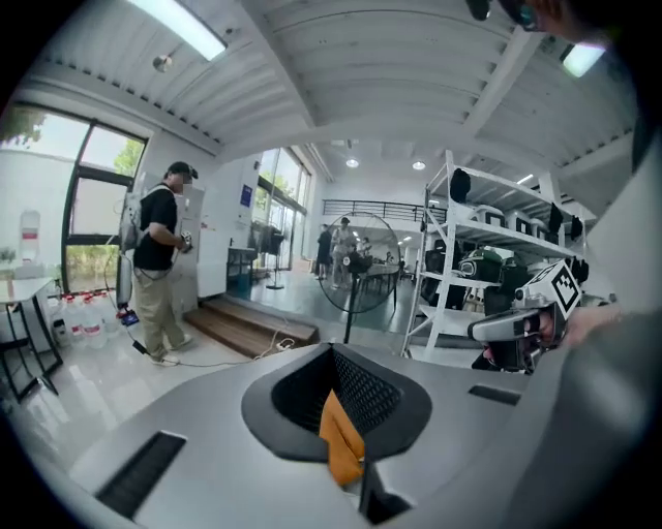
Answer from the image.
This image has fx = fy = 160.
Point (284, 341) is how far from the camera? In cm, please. roughly 154.3 cm
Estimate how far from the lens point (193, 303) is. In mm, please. roughly 1873 mm
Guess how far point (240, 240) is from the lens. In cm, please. roughly 321.2 cm
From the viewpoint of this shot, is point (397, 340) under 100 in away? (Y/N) Y
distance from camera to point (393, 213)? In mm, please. roughly 6669 mm
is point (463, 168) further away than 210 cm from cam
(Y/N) N
